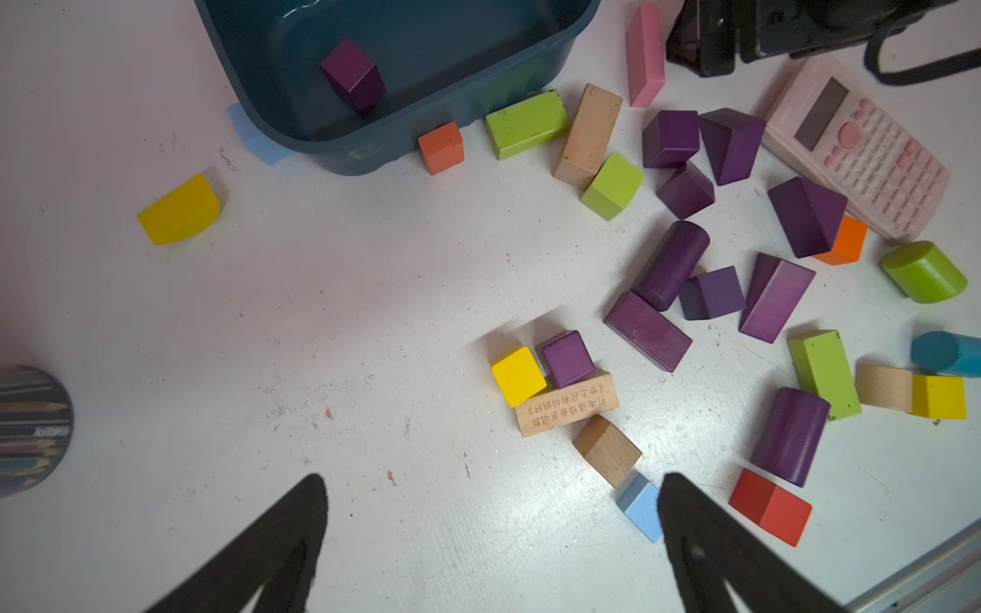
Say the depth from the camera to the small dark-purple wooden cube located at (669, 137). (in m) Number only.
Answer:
0.248
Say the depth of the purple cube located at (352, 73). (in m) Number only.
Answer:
0.239
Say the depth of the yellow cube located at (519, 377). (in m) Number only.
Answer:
0.230
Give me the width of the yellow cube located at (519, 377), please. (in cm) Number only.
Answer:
2.9
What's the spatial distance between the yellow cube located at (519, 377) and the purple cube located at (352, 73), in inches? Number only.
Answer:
9.0
